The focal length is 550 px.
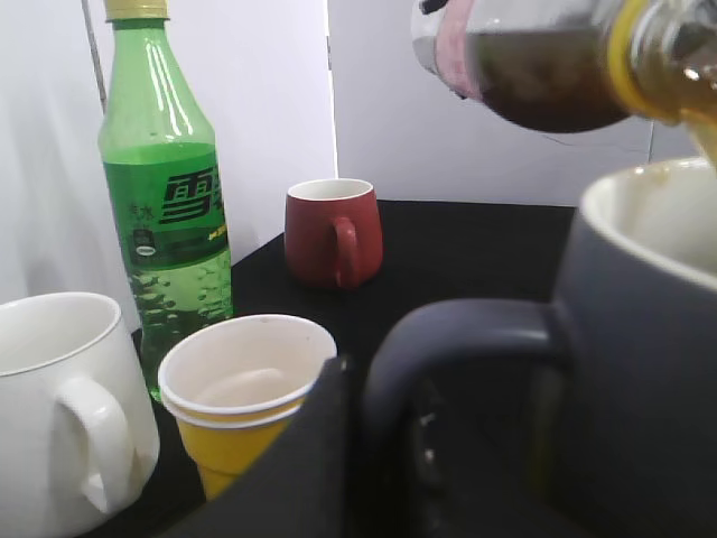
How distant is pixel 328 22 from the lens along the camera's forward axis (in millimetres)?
710

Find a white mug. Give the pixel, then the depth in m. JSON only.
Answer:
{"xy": [62, 405], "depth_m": 0.241}

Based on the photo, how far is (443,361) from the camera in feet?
0.277

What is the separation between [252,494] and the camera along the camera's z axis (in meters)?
0.063

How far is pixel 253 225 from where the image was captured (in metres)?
0.591

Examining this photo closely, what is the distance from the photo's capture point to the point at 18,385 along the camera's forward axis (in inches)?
9.18

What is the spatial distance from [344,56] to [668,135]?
39.5cm

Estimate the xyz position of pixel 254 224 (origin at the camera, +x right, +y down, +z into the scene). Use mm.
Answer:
(-112, -27, 593)

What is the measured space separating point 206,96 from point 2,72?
0.629 feet

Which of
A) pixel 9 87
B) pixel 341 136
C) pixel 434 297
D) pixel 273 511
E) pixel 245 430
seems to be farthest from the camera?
pixel 341 136

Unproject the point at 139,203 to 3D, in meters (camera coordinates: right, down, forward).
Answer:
(-0.116, -0.025, 0.293)

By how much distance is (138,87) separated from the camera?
0.939ft

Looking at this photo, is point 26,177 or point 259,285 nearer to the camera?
point 26,177

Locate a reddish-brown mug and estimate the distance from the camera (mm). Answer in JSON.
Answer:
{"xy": [331, 234], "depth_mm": 461}

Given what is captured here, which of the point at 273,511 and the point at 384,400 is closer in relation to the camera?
the point at 273,511

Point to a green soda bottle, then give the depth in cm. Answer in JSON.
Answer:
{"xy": [169, 191], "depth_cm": 29.4}

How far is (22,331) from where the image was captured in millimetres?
296

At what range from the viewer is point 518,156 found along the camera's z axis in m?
0.679

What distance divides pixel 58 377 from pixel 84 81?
225mm

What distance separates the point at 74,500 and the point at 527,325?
24.6 cm
